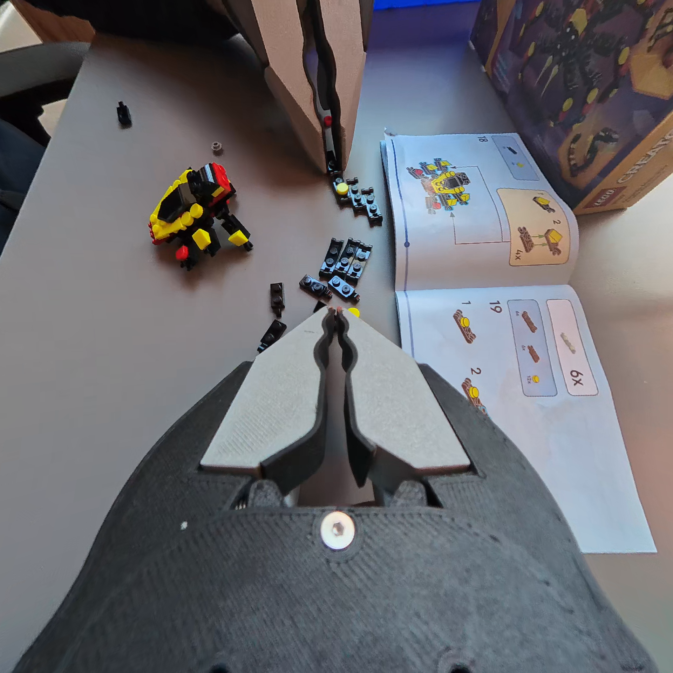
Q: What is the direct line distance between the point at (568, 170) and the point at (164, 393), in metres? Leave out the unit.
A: 0.278
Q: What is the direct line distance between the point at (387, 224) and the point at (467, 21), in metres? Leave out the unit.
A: 0.241
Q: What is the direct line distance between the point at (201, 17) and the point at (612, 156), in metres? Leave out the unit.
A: 0.337
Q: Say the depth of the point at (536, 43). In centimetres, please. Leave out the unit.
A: 18.3
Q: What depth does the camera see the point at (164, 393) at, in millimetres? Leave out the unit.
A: 158
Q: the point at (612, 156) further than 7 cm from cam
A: yes
